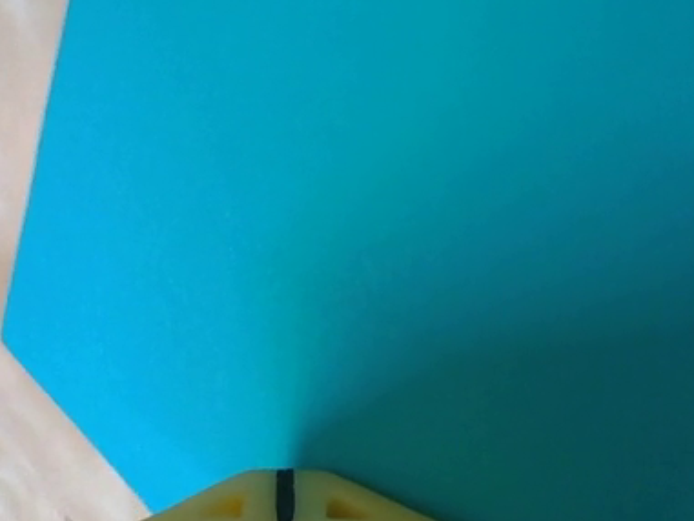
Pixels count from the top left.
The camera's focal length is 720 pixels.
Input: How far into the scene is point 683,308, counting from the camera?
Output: approximately 2.5 in
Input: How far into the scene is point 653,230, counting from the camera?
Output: approximately 2.5 in
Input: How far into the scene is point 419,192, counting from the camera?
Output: approximately 3.0 in
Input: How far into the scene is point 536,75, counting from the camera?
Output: approximately 2.6 in
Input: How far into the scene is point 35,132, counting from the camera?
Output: approximately 4.3 in
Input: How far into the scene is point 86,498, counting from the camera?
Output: approximately 4.9 in
